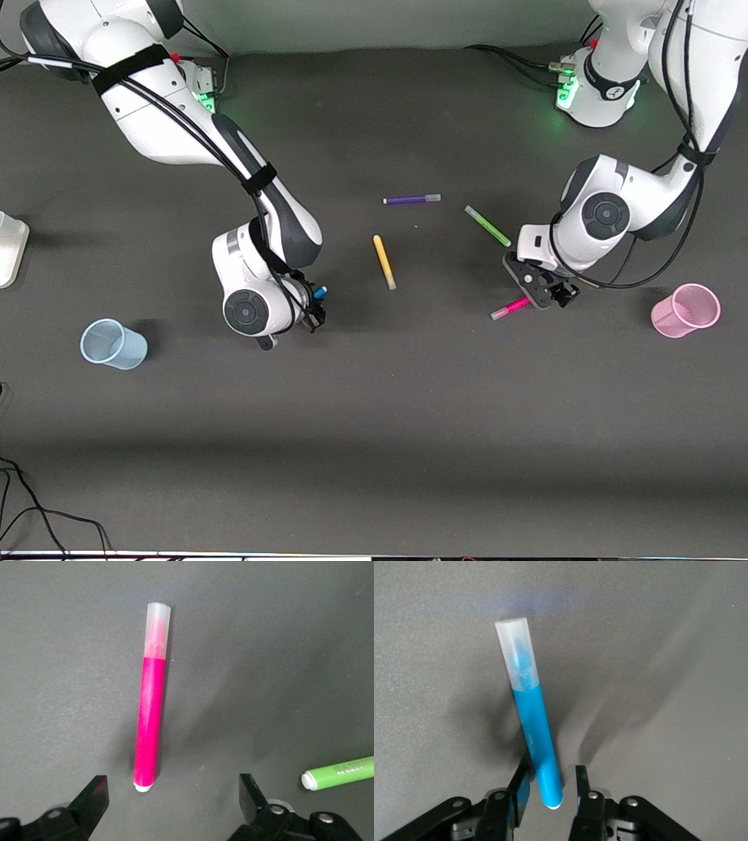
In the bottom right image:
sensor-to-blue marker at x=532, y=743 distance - 5.6 inches.
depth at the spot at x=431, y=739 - 5.1 inches.
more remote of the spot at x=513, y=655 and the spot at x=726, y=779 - The spot at x=726, y=779.
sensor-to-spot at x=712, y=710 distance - 7.5 inches.
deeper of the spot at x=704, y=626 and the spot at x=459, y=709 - The spot at x=704, y=626.
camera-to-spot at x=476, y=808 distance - 4.5 inches.
